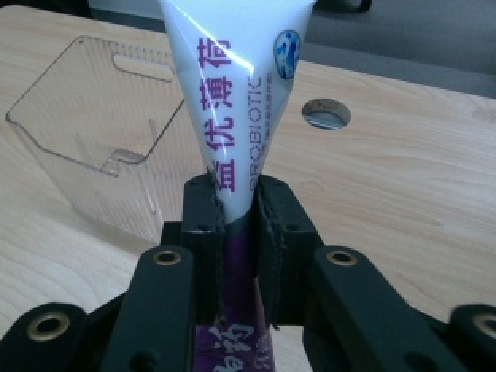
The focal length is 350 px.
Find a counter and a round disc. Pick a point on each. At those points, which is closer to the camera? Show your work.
Counter: at (439, 197), depth ≈ 29.0 cm
Round disc: at (326, 113), depth ≈ 36.5 cm
Compare the depths: 29.0 < 36.5
Closer: counter
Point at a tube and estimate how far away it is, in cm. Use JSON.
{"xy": [231, 110], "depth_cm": 7.8}
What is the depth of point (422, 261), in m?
0.26
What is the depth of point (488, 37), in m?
1.44
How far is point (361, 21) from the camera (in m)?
1.58
